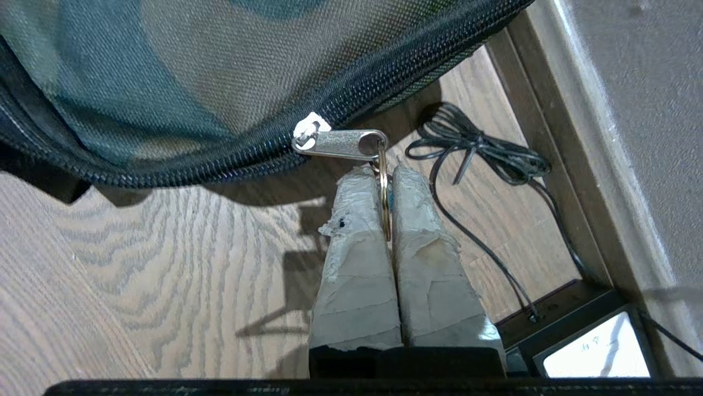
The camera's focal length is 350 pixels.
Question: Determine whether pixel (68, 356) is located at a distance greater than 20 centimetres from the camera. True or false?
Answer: True.

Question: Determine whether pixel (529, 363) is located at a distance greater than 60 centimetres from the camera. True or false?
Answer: False.

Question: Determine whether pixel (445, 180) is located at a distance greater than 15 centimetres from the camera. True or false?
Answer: True.

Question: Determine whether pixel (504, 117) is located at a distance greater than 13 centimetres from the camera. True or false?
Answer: True.

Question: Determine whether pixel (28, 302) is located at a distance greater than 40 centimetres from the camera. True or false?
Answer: False.

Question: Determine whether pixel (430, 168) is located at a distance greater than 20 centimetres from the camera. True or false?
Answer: True.

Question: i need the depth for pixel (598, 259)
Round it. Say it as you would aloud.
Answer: Twenty-nine centimetres.

